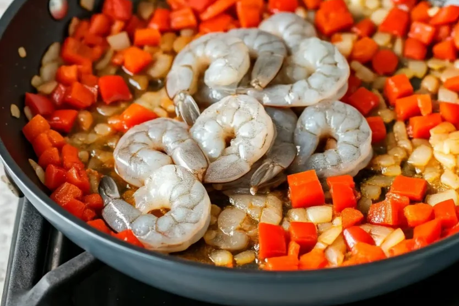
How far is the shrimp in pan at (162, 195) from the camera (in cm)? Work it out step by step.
Edge pixels: (102, 211), (210, 211)
Actual size: about 5.2 cm
Apparent size = 210 - 102 = 108 px
Focal length: about 1300 px
Distance from the camera = focal length * actual size / apparent size = 1300 * 5.2 / 108 = 62.6 cm
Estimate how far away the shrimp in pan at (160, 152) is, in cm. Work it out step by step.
Edge pixels: (112, 154), (204, 154)
Actual size: about 4.6 cm
Apparent size = 204 - 112 = 92 px
Distance from the camera = focal length * actual size / apparent size = 1300 * 4.6 / 92 = 65.0 cm
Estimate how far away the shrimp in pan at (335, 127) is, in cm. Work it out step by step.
Edge pixels: (294, 139), (371, 139)
Actual size: about 4.0 cm
Apparent size = 371 - 294 = 77 px
Distance from the camera = focal length * actual size / apparent size = 1300 * 4.0 / 77 = 67.5 cm
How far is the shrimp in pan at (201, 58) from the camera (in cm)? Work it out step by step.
Edge pixels: (167, 75), (250, 56)
Actual size: about 4.6 cm
Apparent size = sqrt((250 - 167)^2 + (75 - 56)^2) = 85 px
Distance from the camera = focal length * actual size / apparent size = 1300 * 4.6 / 85 = 70.4 cm
